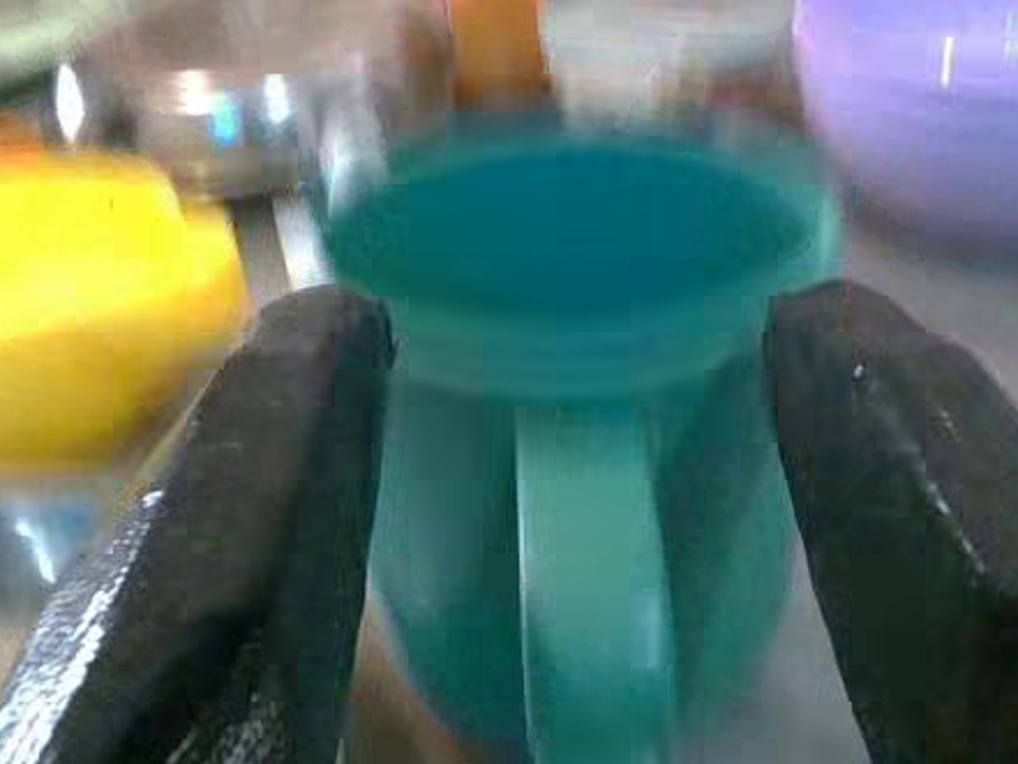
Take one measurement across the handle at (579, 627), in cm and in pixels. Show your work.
Physical span ≈ 1.4 cm
Endpoints: (522, 630), (670, 624)
Span in the image = √((670 - 522)² + (630 - 624)²) = 148 px
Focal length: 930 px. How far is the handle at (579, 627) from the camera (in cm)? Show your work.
Depth = focal length · physical span / span in the image = 930 · 1.4 / 148 = 8.8 cm
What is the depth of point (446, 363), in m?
0.11
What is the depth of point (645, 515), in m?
0.10
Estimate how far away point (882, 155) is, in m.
0.27
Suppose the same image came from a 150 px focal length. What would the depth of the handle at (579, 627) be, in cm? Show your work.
Depth = focal length · physical span / span in the image = 150 · 1.4 / 148 = 1.4 cm
